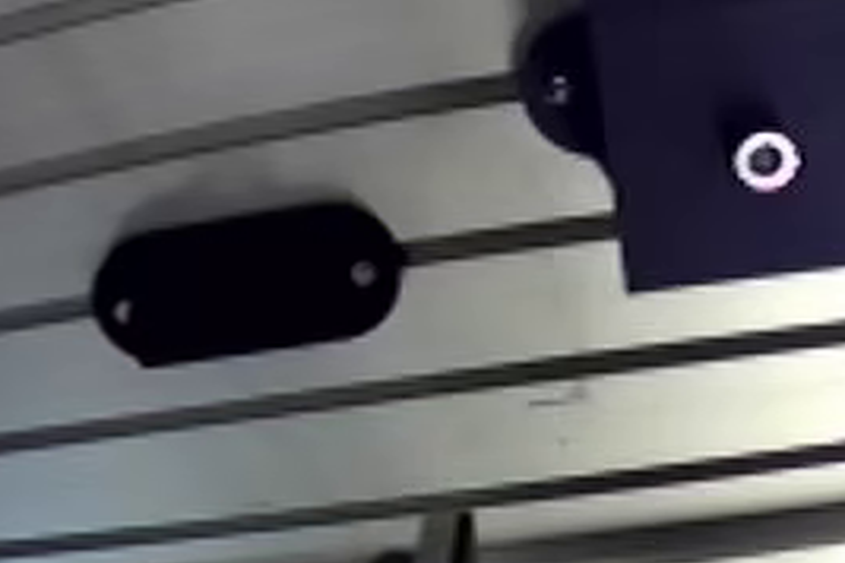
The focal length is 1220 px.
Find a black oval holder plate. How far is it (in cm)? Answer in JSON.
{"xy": [261, 283], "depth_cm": 37.0}
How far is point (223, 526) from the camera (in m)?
0.45
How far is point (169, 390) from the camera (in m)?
0.41
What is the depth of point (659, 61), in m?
0.28
